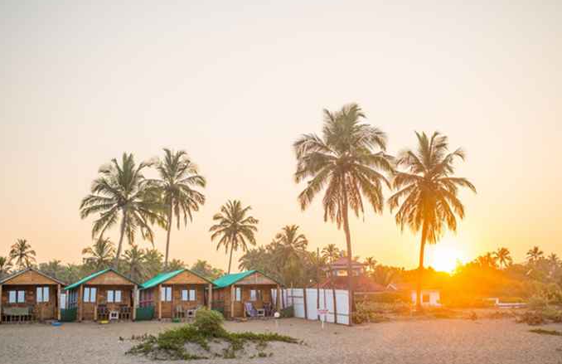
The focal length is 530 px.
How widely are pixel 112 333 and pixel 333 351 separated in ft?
46.9

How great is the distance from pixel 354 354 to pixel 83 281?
25273 mm

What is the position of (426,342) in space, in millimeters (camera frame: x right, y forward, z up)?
(6990, 25520, -7726)

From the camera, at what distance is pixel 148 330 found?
3233cm

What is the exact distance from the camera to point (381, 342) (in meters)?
25.9

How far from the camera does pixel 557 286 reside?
223 feet

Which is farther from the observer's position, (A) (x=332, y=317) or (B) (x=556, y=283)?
(B) (x=556, y=283)

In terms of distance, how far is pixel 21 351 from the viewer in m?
22.5

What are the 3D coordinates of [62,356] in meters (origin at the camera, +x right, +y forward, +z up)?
(-8.63, 21.11, -6.88)

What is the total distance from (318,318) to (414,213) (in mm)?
12632

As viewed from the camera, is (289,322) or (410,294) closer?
(289,322)

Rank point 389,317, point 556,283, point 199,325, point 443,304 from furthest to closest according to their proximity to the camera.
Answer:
1. point 556,283
2. point 443,304
3. point 389,317
4. point 199,325

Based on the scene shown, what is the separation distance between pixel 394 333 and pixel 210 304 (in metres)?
17.7

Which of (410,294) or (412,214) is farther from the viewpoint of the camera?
(410,294)

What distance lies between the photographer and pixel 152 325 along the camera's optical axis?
36366 mm

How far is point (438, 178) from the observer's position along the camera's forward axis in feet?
146

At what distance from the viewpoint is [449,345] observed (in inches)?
966

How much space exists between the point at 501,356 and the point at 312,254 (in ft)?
181

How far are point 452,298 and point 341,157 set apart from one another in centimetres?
3899

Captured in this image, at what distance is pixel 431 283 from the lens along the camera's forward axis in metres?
72.2

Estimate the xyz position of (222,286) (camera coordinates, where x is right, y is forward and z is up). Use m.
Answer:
(-4.84, 44.18, -8.66)

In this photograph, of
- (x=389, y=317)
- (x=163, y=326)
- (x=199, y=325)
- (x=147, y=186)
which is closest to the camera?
(x=199, y=325)

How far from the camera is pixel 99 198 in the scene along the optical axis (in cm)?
5008
